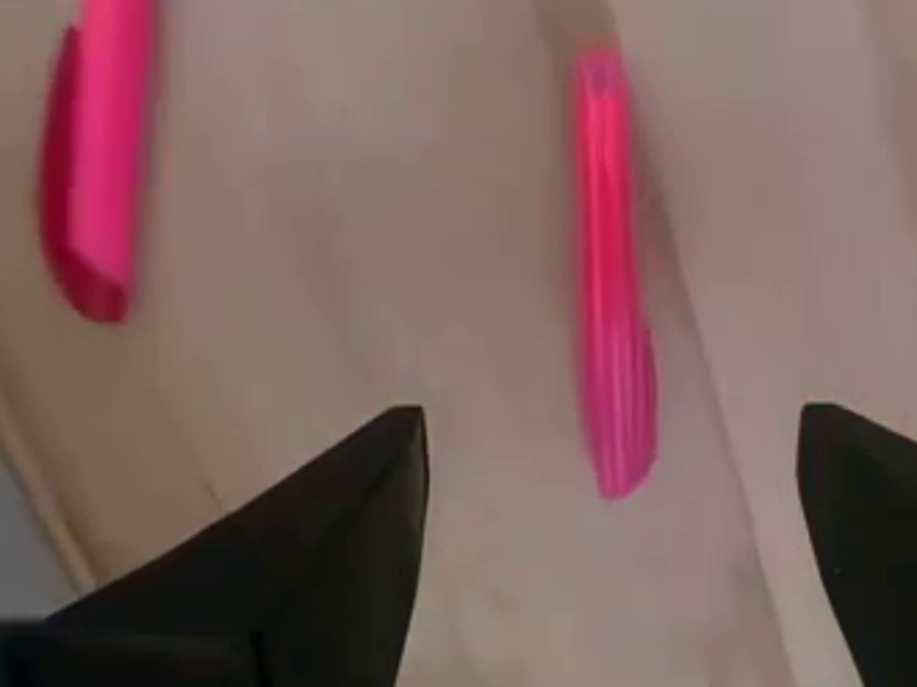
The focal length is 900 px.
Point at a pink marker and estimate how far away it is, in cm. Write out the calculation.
Position in the image: (616, 328)
Opposite edges: (612, 50), (619, 496)
Apparent size = √((619 - 612)² + (496 - 50)²) = 446 px
True size ≈ 8.8 cm
Distance = focal length × true size / apparent size = 900 × 8.8 / 446 = 17.8 cm
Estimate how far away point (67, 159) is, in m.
0.16
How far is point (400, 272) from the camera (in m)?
0.18
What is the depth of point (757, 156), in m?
0.17
